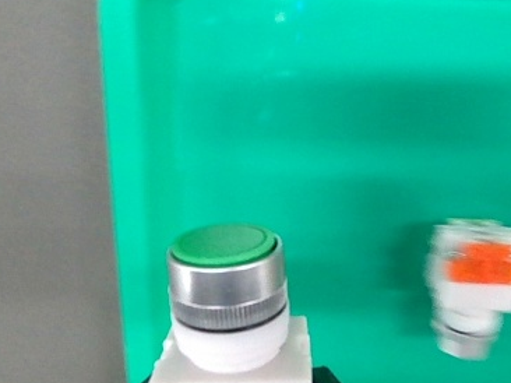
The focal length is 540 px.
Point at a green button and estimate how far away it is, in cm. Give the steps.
Location: (224, 245)
Edges: (171, 249), (275, 242)
Size in the image = √((275 - 171)² + (249 - 242)²) = 104 px
Actual size ≈ 2.5 cm
Distance = focal length · actual size / size in the image = 540 · 2.5 / 104 = 13.0 cm
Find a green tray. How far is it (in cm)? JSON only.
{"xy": [341, 84], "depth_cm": 24.2}
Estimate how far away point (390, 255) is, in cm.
27.3
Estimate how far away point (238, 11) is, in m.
0.233
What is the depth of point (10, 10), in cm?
23.7
